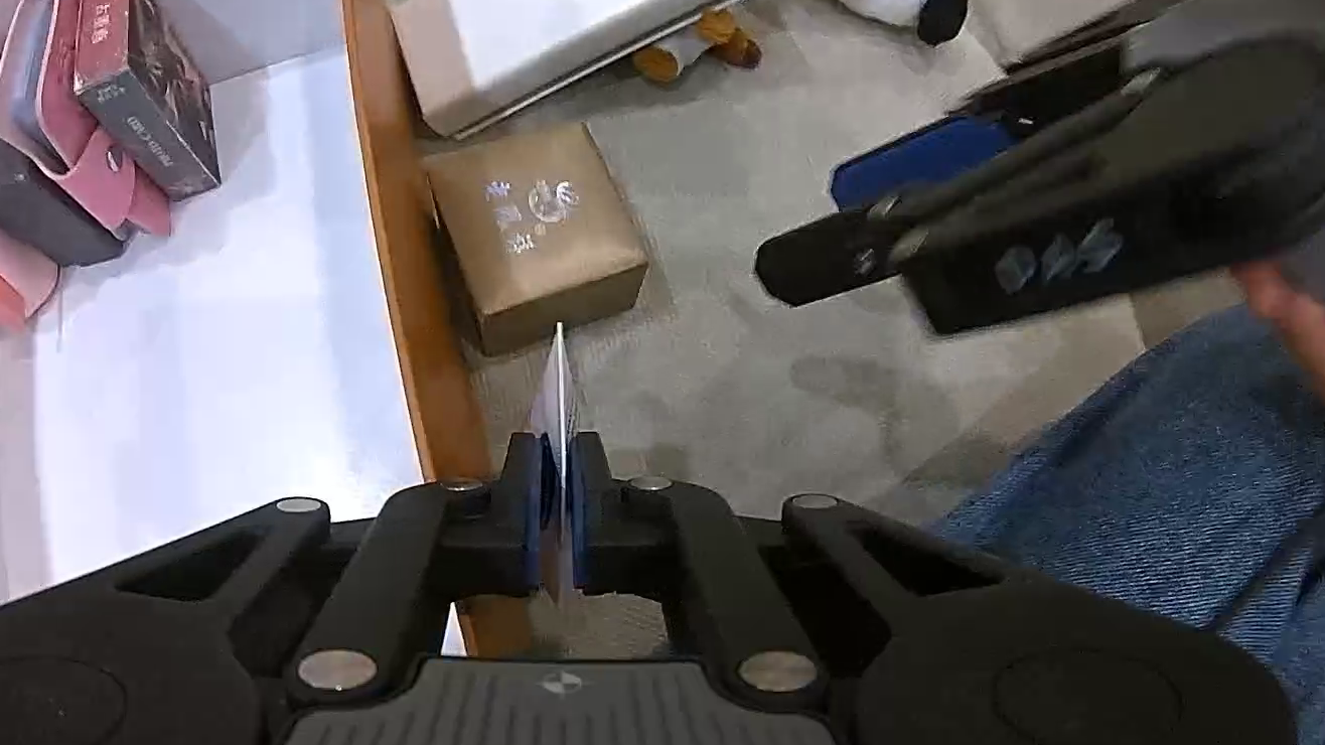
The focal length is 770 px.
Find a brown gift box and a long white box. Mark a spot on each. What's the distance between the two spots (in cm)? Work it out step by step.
Brown gift box: at (537, 236), depth ≈ 24.7 cm
Long white box: at (597, 4), depth ≈ 27.6 cm
Difference in the image plane ≈ 9.2 cm
Depth difference = 27.6 − 24.7 = 2.9 cm
Total distance = √(difference in the image plane² + depth difference²) = √(9.2² + 2.9²) = 9.6 cm
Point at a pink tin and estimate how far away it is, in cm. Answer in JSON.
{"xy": [43, 75], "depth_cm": 20.0}
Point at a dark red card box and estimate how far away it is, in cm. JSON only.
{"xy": [149, 75], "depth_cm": 23.3}
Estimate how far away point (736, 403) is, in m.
0.278
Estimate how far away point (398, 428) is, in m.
0.264
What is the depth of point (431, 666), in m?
0.063
